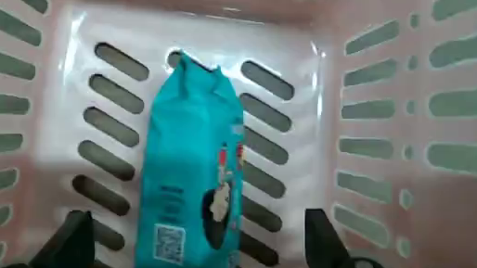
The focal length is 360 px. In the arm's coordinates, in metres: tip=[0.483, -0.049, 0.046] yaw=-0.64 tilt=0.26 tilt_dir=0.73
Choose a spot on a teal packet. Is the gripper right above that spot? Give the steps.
Teal packet: pixel (188, 188)
Where the gripper would land: (202, 212)
Gap right in the picture ≈ -0.005 m
Gap up in the picture ≈ 0.012 m
Picture right, in the arm's axes = (cos(yaw), sin(yaw)) = (cos(-0.64), sin(-0.64)) = (0.802, -0.597)
Picture up, in the arm's axes = (-sin(yaw), cos(yaw)) = (0.597, 0.802)
Move = gap right × picture right + gap up × picture up = -0.005 × (0.802, -0.597) + 0.012 × (0.597, 0.802) = (0.003, 0.013) m
Target = tip + move = (0.483, -0.049) + (0.003, 0.013) = (0.486, -0.036) m
Length of the move = √(0.003² + 0.013²) = 0.013 m
Lined up (within 0.02 m)? 0.013 < 0.02, so yes
